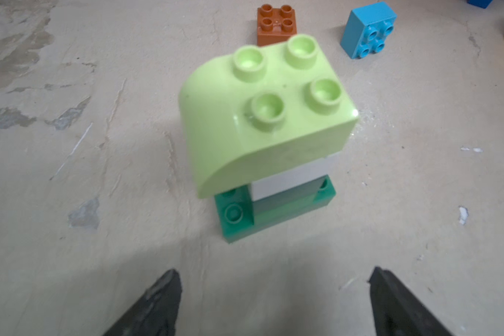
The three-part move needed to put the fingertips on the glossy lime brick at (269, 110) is 3 millimetres left, 65 millimetres up and 2 millimetres forward.
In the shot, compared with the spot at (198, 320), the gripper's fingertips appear higher.
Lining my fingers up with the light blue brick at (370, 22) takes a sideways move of 65 millimetres right.
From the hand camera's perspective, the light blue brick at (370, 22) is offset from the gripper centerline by 79 millimetres up.
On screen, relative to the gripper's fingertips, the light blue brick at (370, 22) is higher.
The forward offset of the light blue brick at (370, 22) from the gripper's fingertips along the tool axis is 135 millimetres.
